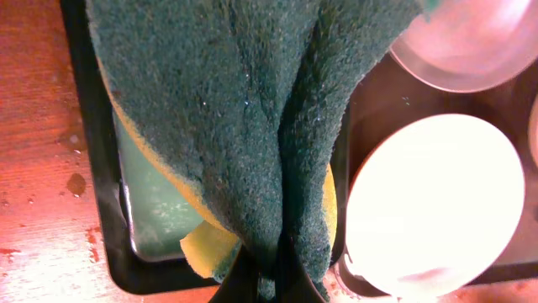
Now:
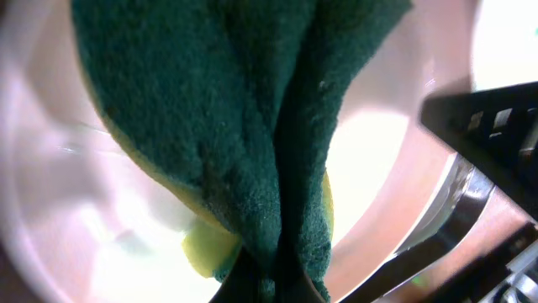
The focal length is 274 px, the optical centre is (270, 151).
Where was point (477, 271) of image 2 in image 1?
out of view
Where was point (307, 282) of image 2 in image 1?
on the gripper
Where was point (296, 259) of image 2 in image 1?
on the gripper
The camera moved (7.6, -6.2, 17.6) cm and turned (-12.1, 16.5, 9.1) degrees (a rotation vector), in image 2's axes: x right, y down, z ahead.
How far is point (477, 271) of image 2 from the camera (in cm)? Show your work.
In image 1: out of view, so can't triangulate
Estimated depth ~ 31.7 cm
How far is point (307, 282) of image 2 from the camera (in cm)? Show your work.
In image 1: it moves with the camera, so can't triangulate
Estimated depth ~ 6.2 cm
